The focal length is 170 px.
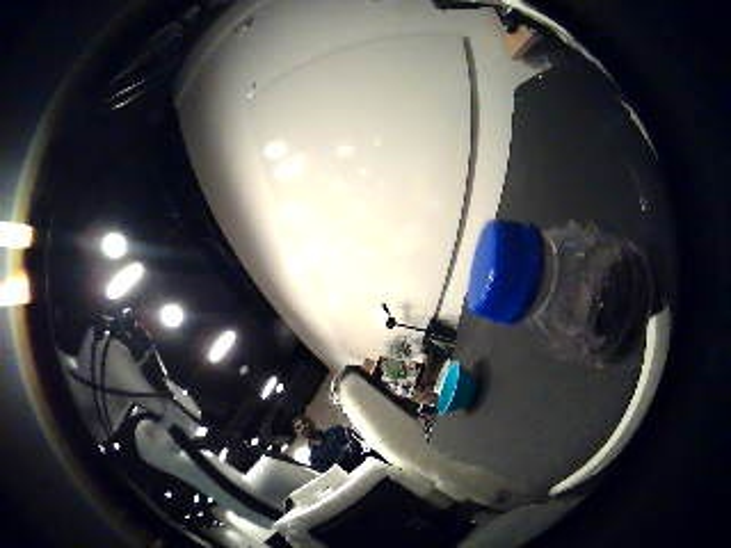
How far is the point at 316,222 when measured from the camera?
1.19m

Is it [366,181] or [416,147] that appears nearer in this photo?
[416,147]

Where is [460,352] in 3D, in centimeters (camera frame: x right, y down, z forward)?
(48.6, 40.0, 72.8)

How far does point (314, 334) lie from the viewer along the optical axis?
10.051 ft

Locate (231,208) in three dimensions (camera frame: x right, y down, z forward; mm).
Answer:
(-1437, -688, 1671)

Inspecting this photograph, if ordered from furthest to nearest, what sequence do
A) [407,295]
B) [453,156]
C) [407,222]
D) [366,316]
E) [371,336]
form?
[371,336] > [366,316] > [407,295] > [407,222] > [453,156]

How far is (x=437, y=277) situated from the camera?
102.4 centimetres

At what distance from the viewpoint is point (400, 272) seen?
1.14 metres

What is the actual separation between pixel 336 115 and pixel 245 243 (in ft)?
6.37

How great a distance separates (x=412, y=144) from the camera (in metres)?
0.61

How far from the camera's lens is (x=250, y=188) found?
130.2 centimetres

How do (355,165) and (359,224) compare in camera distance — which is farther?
(359,224)

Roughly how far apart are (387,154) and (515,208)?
0.55 m

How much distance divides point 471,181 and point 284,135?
1004mm

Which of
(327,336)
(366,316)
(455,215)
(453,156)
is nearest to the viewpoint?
(453,156)

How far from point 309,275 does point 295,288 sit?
52.9 cm

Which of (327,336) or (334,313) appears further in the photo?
(327,336)

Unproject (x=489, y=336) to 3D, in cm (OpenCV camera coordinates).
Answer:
(39.7, 20.4, 43.8)

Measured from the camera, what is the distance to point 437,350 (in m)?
1.43

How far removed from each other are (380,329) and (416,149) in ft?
5.38

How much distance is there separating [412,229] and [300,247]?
3.197ft

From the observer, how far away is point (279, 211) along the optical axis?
1.29 m

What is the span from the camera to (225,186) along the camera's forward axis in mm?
1464
